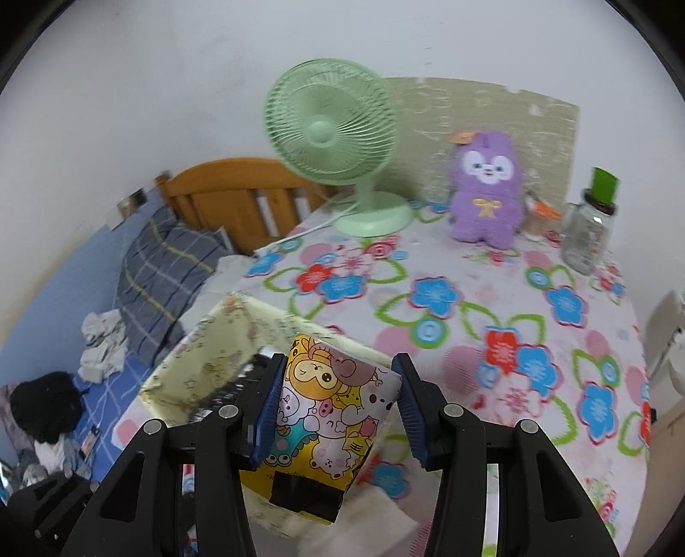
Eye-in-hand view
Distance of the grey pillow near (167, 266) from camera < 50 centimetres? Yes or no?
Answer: no
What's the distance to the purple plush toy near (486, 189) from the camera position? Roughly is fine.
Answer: About 37 centimetres from the camera.
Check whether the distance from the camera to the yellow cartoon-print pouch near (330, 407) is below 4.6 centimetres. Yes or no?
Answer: no
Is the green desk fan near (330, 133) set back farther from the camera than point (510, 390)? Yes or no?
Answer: yes
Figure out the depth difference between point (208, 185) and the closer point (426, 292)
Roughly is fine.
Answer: It's 48 centimetres farther away.
